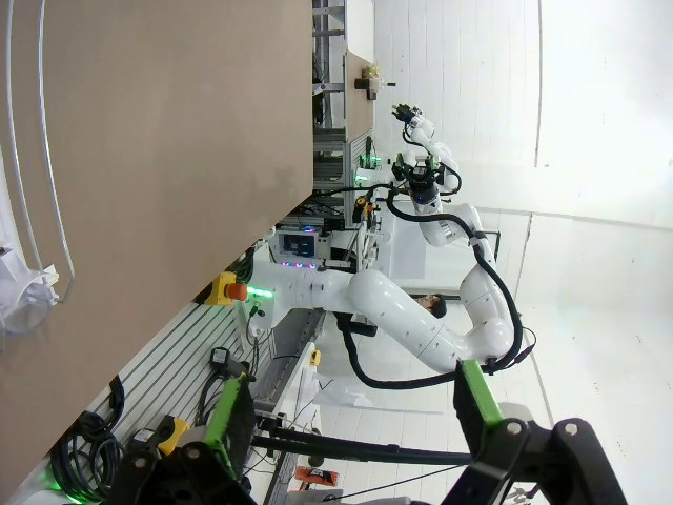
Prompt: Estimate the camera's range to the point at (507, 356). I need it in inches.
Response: 34.6 inches

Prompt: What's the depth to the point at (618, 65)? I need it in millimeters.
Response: 3377 millimeters

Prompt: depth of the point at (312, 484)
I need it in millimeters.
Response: 1261 millimeters

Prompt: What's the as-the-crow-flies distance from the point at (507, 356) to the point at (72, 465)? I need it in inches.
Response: 37.0 inches

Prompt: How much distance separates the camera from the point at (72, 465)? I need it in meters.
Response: 0.400 meters

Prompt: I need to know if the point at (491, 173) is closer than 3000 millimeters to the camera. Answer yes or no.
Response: no

